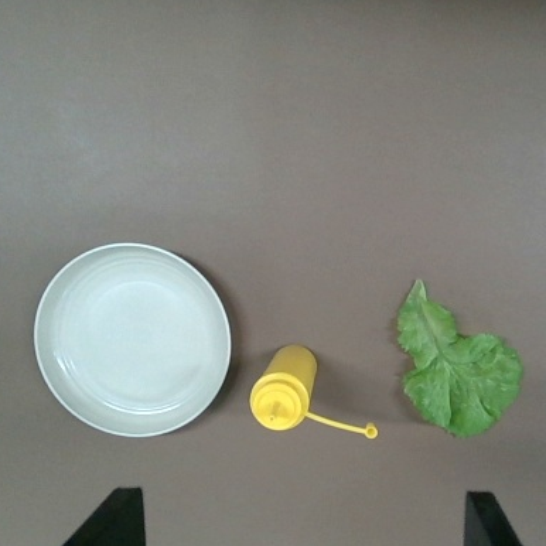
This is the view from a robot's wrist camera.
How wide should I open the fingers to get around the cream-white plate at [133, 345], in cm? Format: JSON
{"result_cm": 19.7}
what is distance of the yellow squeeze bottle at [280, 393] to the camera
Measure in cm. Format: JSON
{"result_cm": 42.3}
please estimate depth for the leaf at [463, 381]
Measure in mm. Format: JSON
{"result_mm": 560}
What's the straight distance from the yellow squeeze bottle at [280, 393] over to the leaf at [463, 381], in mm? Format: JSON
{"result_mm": 218}
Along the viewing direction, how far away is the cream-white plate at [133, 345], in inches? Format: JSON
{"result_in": 22.5}
